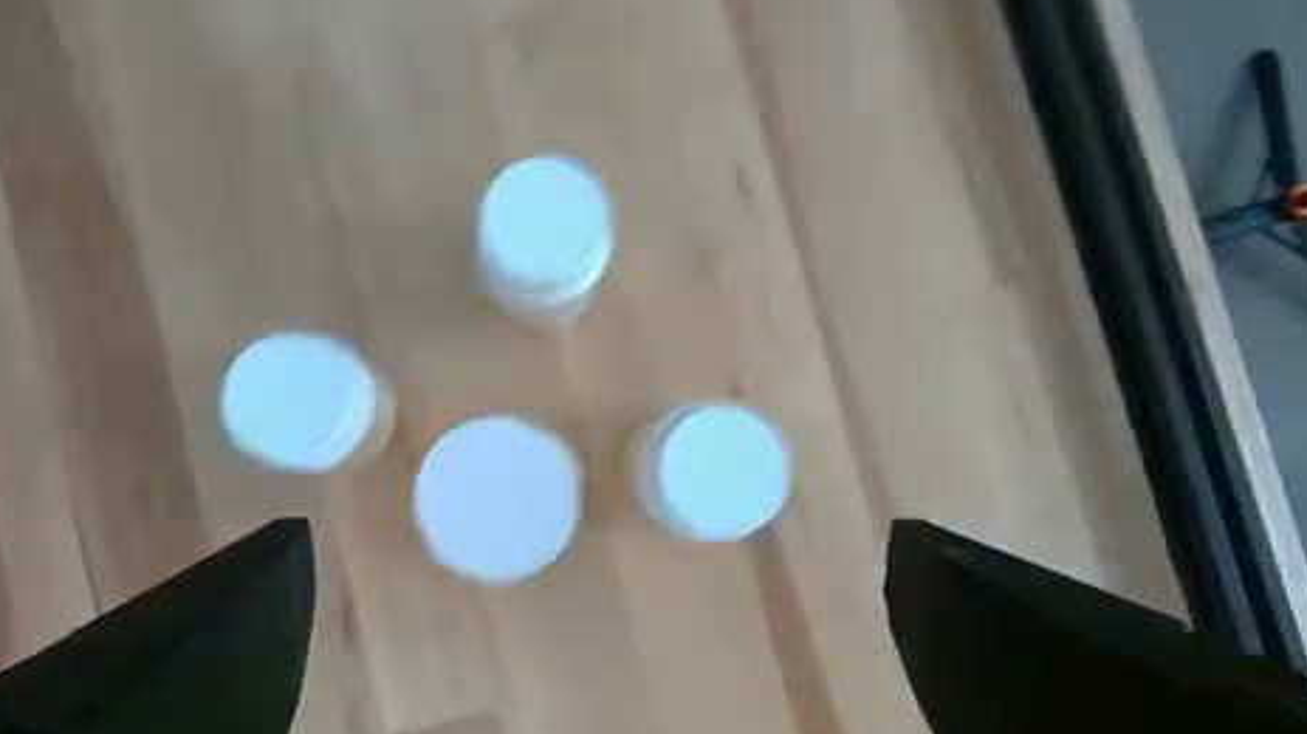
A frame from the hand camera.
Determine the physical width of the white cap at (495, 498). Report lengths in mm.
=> 45 millimetres
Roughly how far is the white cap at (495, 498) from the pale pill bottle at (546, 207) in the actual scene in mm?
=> 80 millimetres
